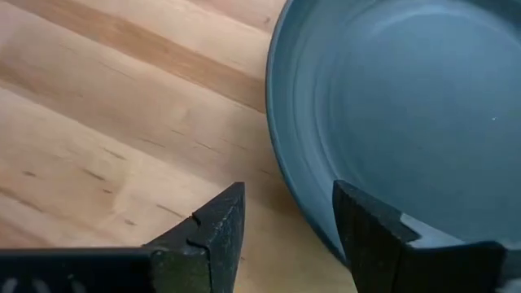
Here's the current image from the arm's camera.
how far forward must the claw go to be level with the dark grey plate seen at (407,107)
In inches, please. Answer in JSON.
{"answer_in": 1.6}
Is the gripper lined up with the dark grey plate seen at (407,107) to within 1.7 inches? Answer in JSON.
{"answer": false}
